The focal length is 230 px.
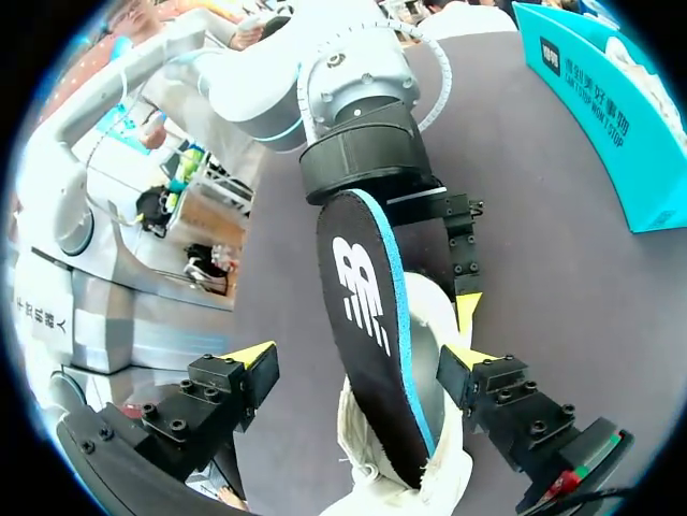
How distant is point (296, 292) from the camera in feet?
1.046

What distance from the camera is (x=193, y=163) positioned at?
1.323m

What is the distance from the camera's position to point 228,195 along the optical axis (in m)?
1.685

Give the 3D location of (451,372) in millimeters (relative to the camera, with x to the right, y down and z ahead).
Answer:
(42, 49, 89)

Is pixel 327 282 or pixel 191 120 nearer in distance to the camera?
pixel 327 282

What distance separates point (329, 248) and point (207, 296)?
2.543 ft

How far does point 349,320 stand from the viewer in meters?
0.123

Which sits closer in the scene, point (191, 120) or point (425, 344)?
point (425, 344)

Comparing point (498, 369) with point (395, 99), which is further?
point (395, 99)

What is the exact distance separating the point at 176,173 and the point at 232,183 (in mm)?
544

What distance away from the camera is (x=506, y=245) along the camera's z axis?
0.192m

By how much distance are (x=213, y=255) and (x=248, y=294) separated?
1818 millimetres

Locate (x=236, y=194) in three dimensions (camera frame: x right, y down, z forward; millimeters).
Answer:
(-1100, -631, 1747)

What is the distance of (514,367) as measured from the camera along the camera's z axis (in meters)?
0.065

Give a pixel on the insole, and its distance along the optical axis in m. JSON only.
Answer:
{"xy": [371, 333], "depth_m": 0.107}

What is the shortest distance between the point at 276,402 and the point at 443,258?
1.035 feet

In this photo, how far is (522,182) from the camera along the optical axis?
194 mm

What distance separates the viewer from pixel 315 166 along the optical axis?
0.103 m
